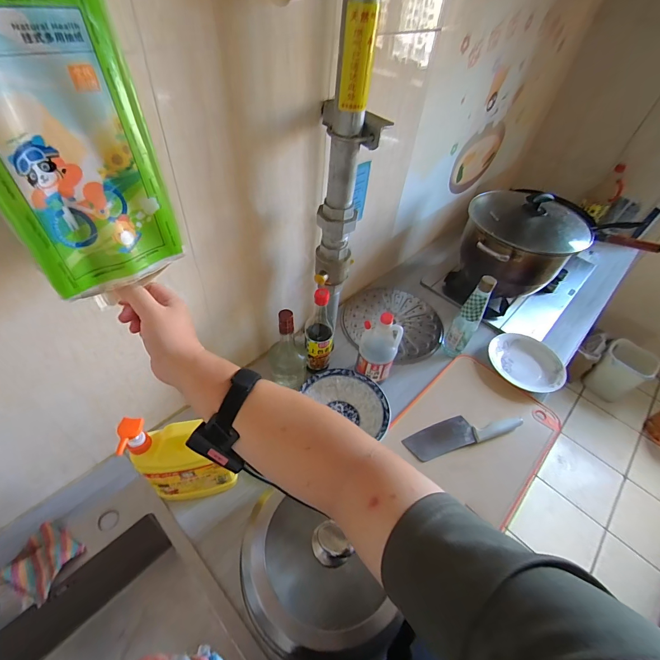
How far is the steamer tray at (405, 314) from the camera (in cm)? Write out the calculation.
Edges: (340, 325), (443, 325)
Real span parallel to the image plane ≈ 30.6 cm
Span in the image = 443 - 340 = 103 px
Focal length ≈ 350 px
Depth = focal length × real span / span in the image = 350 × 30.6 / 103 = 104.0 cm
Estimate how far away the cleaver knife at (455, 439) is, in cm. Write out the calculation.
Edges: (413, 456), (522, 419)
Real span parallel to the image plane ≈ 27.1 cm
Span in the image = √((522 - 413)² + (456 - 419)²) = 115 px
Depth = focal length × real span / span in the image = 350 × 27.1 / 115 = 82.5 cm
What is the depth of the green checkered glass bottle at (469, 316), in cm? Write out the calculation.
Edges: (494, 278), (446, 354)
Real span parallel to the image plane ≈ 23.0 cm
Span in the image = √((494 - 446)² + (354 - 278)²) = 90 px
Depth = focal length × real span / span in the image = 350 × 23.0 / 90 = 89.4 cm
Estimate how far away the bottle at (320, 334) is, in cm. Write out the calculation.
Edges: (318, 286), (318, 372)
Real span parallel to the image plane ≈ 19.8 cm
Span in the image = 372 - 286 = 86 px
Depth = focal length × real span / span in the image = 350 × 19.8 / 86 = 80.6 cm
